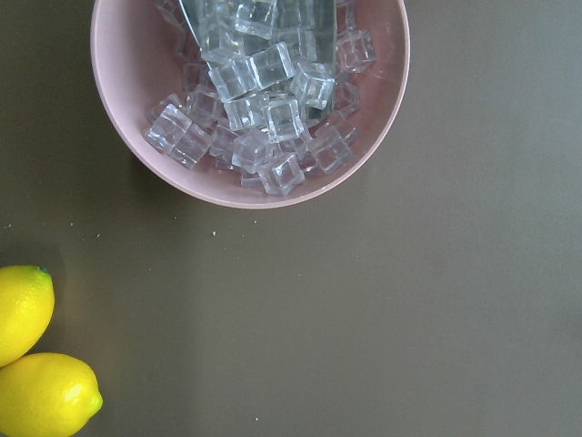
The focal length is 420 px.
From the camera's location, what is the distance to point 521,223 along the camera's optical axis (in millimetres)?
389

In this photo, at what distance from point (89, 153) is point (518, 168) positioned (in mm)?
379

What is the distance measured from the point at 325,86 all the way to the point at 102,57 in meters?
0.141

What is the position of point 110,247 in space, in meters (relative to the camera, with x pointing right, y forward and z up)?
(-0.158, 0.365, -0.026)

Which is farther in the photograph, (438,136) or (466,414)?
(466,414)

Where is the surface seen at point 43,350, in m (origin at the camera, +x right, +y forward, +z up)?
(-0.219, 0.370, -0.118)

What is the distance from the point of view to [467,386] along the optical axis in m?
0.402

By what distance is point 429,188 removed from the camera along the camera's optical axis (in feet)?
1.244

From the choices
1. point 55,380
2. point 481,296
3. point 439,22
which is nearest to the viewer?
point 55,380

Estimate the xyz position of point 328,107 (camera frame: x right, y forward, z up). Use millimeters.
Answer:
(24, 282, 73)

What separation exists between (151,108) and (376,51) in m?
0.169

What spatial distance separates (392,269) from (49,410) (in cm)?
29.8

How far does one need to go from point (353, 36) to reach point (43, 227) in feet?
0.977

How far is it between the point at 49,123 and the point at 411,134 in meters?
0.310

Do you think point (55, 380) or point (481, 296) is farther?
point (481, 296)

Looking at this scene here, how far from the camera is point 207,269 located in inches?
14.67

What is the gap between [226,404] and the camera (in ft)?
1.268

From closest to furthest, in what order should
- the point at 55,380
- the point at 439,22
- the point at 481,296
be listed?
the point at 55,380 < the point at 439,22 < the point at 481,296

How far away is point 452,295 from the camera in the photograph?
391 millimetres

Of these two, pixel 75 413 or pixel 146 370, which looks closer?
pixel 75 413

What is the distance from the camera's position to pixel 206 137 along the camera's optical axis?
30.6 centimetres

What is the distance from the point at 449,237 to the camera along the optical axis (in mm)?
385

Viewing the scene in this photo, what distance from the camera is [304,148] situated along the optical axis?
0.963ft
